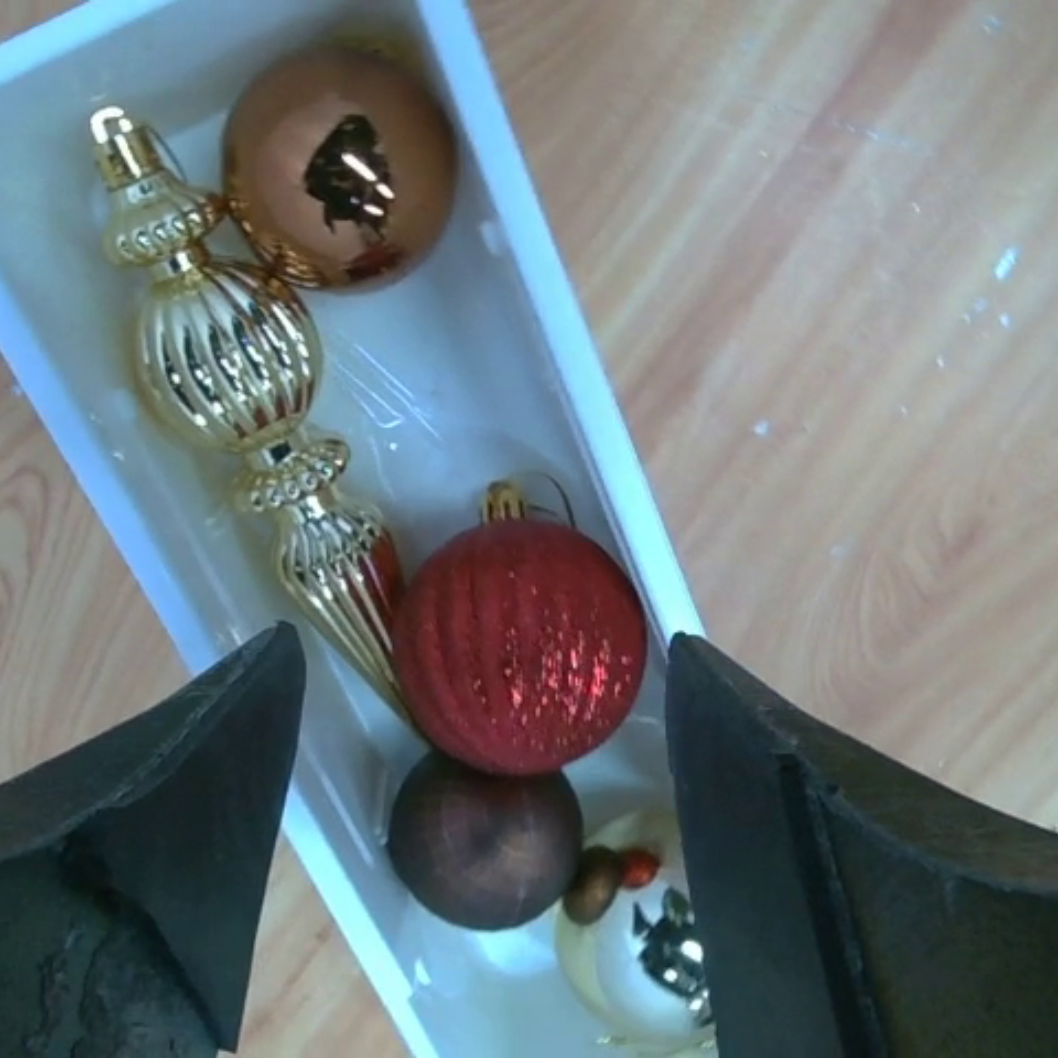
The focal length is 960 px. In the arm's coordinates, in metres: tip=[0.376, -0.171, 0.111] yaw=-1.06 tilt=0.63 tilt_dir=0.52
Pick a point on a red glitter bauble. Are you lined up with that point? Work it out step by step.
Red glitter bauble: at (521, 622)
Where the gripper would land, going straight down: (481, 552)
Offset right in the image ≈ 0.007 m
Offset up in the image ≈ -0.013 m
Image right, in the arm's axes = (cos(yaw), sin(yaw)) = (cos(-1.06), sin(-1.06)) = (0.489, -0.872)
Image up, in the arm's axes = (-sin(yaw), cos(yaw)) = (0.872, 0.489)
Move = offset right * image right + offset up * image up = 0.007 * (0.489, -0.872) + (-0.013) * (0.872, 0.489) = (-0.008, -0.012) m
New position = tip + move = (0.376, -0.171) + (-0.008, -0.012) = (0.368, -0.183) m
Distance to move = sqrt((-0.008)^2 + (-0.012)^2) = 0.014 m
Lined up (within 0.02 m)? 0.014 < 0.02, so yes
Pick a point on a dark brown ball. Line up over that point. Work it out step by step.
Dark brown ball: at (481, 827)
Where the gripper would land, going straight down: (481, 552)
Offset right in the image ≈ 0.001 m
Offset up in the image ≈ -0.068 m
Image right, in the arm's axes = (cos(yaw), sin(yaw)) = (cos(-1.06), sin(-1.06)) = (0.489, -0.872)
Image up, in the arm's axes = (-sin(yaw), cos(yaw)) = (0.872, 0.489)
Move = offset right * image right + offset up * image up = 0.001 * (0.489, -0.872) + (-0.068) * (0.872, 0.489) = (-0.059, -0.034) m
New position = tip + move = (0.376, -0.171) + (-0.059, -0.034) = (0.317, -0.205) m
Distance to move = sqrt((-0.059)^2 + (-0.034)^2) = 0.068 m
Lined up before the move (within 0.02 m)? 0.068 >= 0.02, so no
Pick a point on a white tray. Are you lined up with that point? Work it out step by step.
White tray: at (468, 397)
Where the gripper would land, going straight down: (481, 552)
Offset right in the image ≈ -0.004 m
Offset up in the image ≈ 0.029 m
Image right, in the arm's axes = (cos(yaw), sin(yaw)) = (cos(-1.06), sin(-1.06)) = (0.489, -0.872)
Image up, in the arm's axes = (-sin(yaw), cos(yaw)) = (0.872, 0.489)
Move = offset right * image right + offset up * image up = -0.004 * (0.489, -0.872) + 0.029 * (0.872, 0.489) = (0.023, 0.018) m
New position = tip + move = (0.376, -0.171) + (0.023, 0.018) = (0.399, -0.153) m
Distance to move = sqrt(0.023^2 + 0.018^2) = 0.029 m
Lined up (within 0.02 m)? 0.029 >= 0.02, so no
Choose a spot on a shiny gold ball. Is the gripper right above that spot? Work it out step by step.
Shiny gold ball: at (338, 131)
Where the gripper would land, going straight down: (481, 552)
Offset right in the image ≈ -0.028 m
Offset up in the image ≈ 0.082 m
Image right, in the arm's axes = (cos(yaw), sin(yaw)) = (cos(-1.06), sin(-1.06)) = (0.489, -0.872)
Image up, in the arm's axes = (-sin(yaw), cos(yaw)) = (0.872, 0.489)
Move = offset right * image right + offset up * image up = -0.028 * (0.489, -0.872) + 0.082 * (0.872, 0.489) = (0.058, 0.065) m
New position = tip + move = (0.376, -0.171) + (0.058, 0.065) = (0.434, -0.106) m
Distance to move = sqrt(0.058^2 + 0.065^2) = 0.087 m
Lined up (within 0.02 m)? 0.087 >= 0.02, so no
